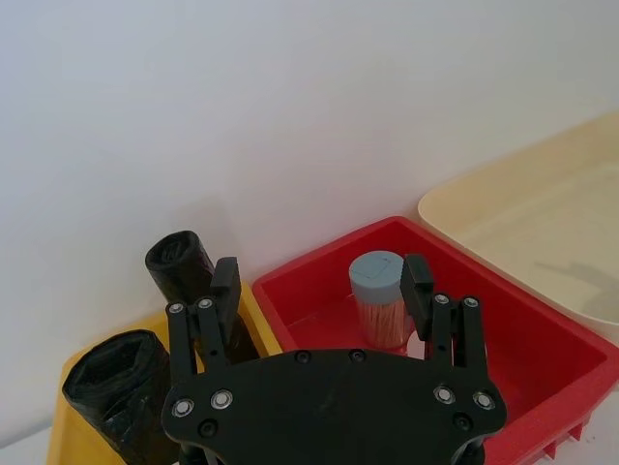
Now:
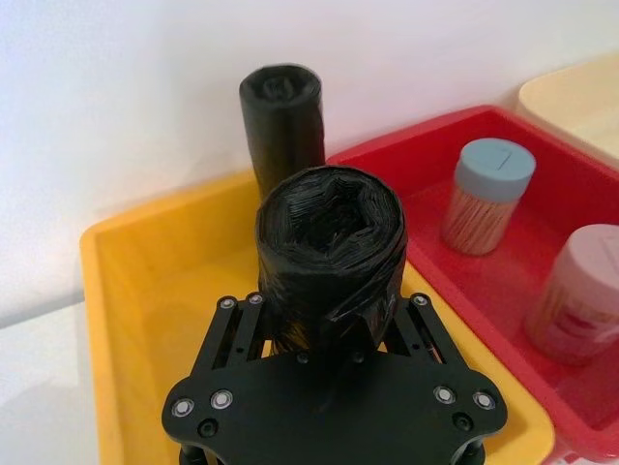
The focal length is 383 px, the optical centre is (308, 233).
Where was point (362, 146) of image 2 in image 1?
[285, 267]
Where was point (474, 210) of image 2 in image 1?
[368, 313]
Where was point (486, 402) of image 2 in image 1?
on the gripper
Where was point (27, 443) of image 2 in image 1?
out of view
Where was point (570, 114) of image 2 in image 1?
[490, 208]
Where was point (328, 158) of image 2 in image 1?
[255, 281]
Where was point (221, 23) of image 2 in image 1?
[146, 207]
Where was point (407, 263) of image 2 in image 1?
hidden
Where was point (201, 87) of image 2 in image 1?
[140, 248]
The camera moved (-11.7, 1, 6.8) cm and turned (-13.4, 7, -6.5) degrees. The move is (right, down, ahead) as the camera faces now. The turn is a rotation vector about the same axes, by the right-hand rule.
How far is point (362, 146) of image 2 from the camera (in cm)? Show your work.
Match in image 1: (285, 267)
Lens distortion: small
With the camera's turn undone = (285, 267) rotated by (13.4, -7, 6.5) degrees = (238, 171)
Parallax in x = 238 - 362 = -124 px
Pixels from centre = 238 - 308 = -70 px
Depth = (focal length · move right - pixels from centre · move ahead) / parallax = (383 · (-11.7) - (-70) · 6.8) / (-124) = (-4481.1 - (-476)) / (-124) = -4005.1 / (-124) = 32.3 cm
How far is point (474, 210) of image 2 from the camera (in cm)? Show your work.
Match in image 1: (368, 313)
Lens distortion: small
With the camera's turn undone = (368, 313) rotated by (13.4, -7, 6.5) degrees = (316, 225)
Parallax in x = 316 - 474 = -158 px
Pixels from centre = 316 - 308 = 8 px
Depth = (focal length · move right - pixels from centre · move ahead) / parallax = (383 · (-11.7) - 8 · 6.8) / (-158) = (-4481.1 - 54.4) / (-158) = -4535.5 / (-158) = 28.7 cm
